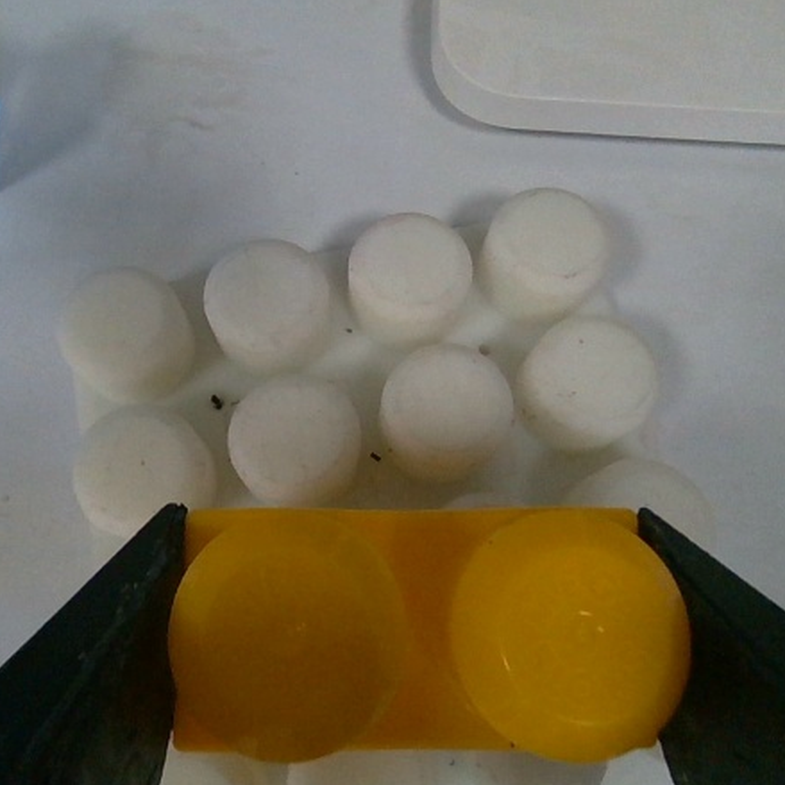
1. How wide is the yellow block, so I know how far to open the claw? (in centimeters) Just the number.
2.8
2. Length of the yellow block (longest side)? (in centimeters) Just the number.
5.5
